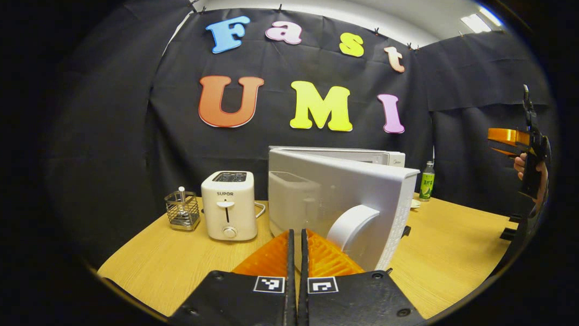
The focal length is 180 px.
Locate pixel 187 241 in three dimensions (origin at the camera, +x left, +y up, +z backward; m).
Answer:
(0.239, -0.206, -0.308)

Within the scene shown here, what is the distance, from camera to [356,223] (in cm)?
10.3

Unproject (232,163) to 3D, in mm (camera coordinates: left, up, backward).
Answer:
(247, -3, -724)

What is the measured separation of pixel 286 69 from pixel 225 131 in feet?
1.531

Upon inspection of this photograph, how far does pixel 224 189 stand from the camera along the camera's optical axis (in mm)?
329

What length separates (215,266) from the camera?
0.815 feet

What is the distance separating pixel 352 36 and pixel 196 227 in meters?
1.399

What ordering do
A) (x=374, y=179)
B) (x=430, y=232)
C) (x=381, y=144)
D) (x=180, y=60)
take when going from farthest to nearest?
(x=381, y=144) > (x=180, y=60) > (x=430, y=232) > (x=374, y=179)

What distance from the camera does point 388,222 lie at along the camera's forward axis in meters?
0.098

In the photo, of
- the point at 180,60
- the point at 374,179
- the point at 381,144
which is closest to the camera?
the point at 374,179

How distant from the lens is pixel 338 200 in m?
0.147

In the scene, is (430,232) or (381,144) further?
(381,144)

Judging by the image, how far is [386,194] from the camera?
0.101 metres

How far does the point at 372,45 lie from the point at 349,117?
70.8 cm

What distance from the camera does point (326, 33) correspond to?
2.499 ft

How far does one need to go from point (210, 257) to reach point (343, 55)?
3.888ft

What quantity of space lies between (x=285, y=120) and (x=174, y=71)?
645 mm

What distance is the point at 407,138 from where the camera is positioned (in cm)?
91.0

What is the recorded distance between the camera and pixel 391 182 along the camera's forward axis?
0.099 metres

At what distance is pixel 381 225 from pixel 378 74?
1.136 m

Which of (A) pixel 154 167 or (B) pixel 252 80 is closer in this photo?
(A) pixel 154 167

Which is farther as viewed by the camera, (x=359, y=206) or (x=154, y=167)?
(x=154, y=167)

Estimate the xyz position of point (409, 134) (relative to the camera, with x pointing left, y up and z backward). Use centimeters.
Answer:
(-77.6, 20.8, -91.1)
